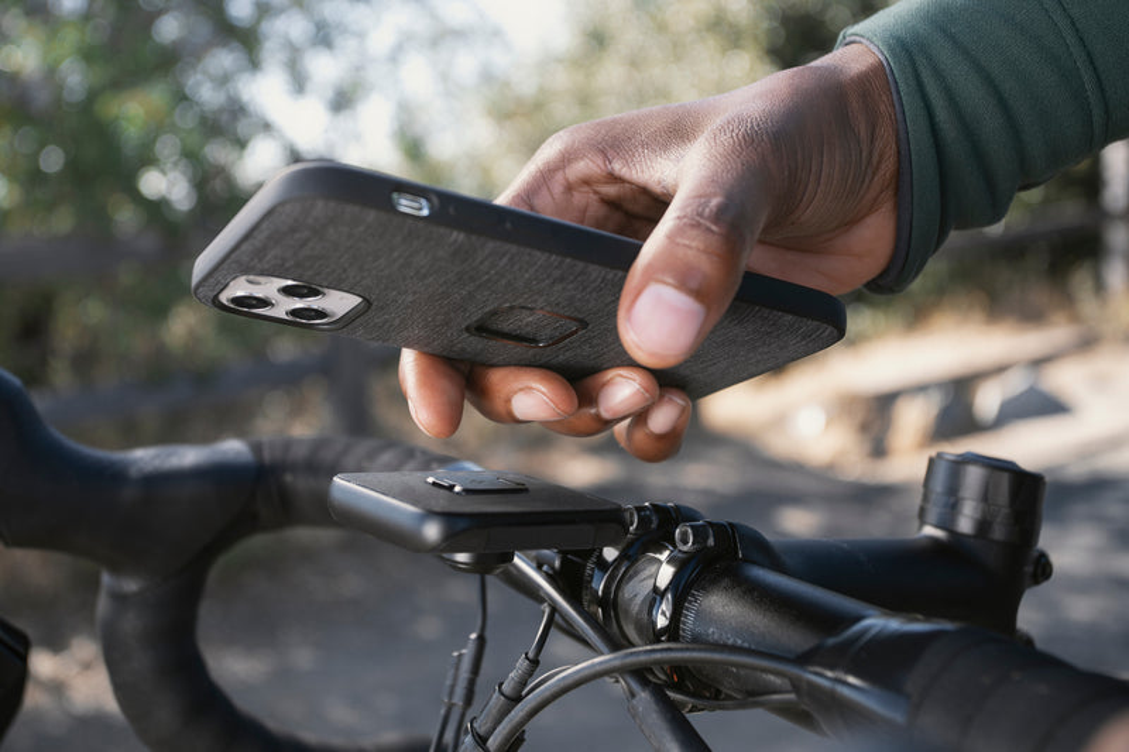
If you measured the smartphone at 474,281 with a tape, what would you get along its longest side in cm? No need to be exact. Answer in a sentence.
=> The real-world length of the smartphone at 474,281 comes to approximately 14 cm.
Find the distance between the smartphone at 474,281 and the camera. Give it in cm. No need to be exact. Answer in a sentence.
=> The distance between the camera and the smartphone at 474,281 comes out to 31 cm.
